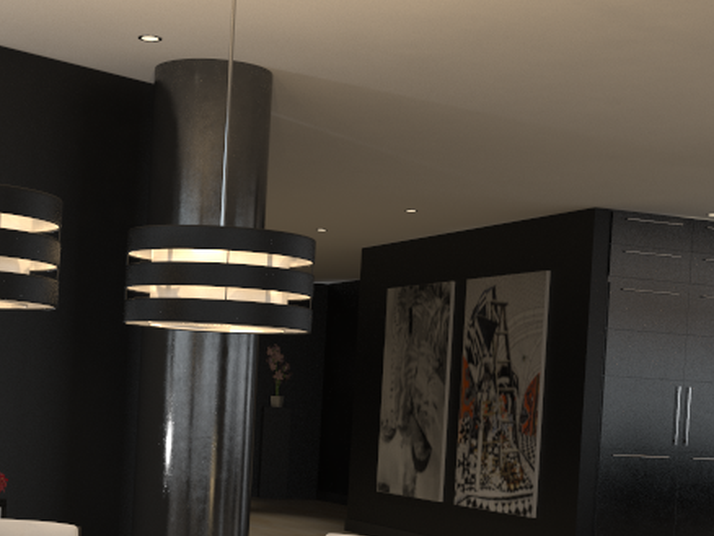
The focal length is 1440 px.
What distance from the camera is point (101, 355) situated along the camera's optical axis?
6810mm

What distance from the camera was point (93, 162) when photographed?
6.82m

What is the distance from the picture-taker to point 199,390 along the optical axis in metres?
6.44

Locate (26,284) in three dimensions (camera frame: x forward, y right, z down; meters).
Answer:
(3.29, -0.76, 0.04)

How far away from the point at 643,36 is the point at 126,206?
2.51m

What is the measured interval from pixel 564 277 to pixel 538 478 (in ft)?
4.97

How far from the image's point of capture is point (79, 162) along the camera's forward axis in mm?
6753

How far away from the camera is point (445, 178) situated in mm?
9685

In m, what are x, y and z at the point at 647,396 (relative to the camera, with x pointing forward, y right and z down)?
(10.79, 2.13, 0.96)

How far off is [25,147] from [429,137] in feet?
8.50

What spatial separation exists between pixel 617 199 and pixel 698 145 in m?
2.09

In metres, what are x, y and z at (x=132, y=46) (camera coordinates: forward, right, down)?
(6.40, -0.99, -0.96)

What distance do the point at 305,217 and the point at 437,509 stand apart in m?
2.73

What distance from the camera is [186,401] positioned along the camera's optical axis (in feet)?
21.1

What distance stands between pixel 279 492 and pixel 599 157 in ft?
32.5

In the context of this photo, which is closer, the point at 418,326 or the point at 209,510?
the point at 209,510

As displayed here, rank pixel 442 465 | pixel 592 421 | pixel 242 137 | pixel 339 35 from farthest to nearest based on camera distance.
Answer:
pixel 442 465 → pixel 592 421 → pixel 242 137 → pixel 339 35

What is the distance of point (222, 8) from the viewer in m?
5.76

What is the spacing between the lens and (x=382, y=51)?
6.36 metres

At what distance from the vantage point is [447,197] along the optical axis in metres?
10.6

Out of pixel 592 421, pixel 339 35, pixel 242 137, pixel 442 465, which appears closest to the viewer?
pixel 339 35

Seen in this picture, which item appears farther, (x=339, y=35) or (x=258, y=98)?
(x=258, y=98)

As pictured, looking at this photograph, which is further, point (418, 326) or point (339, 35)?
point (418, 326)
